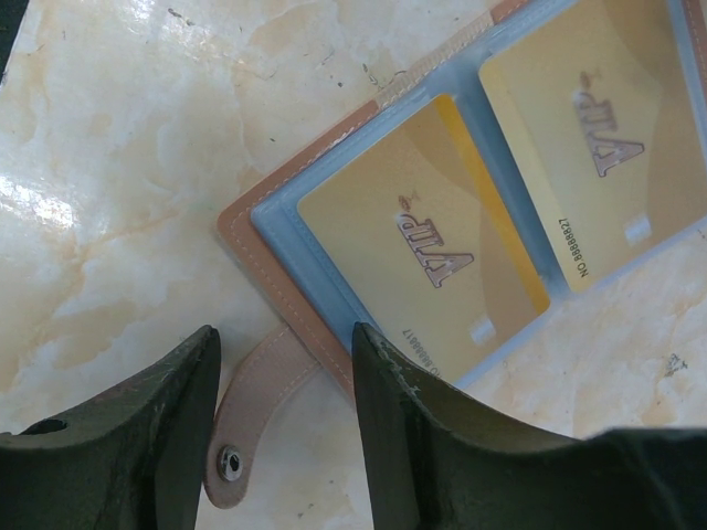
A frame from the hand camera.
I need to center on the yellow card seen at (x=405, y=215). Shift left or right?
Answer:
Right.
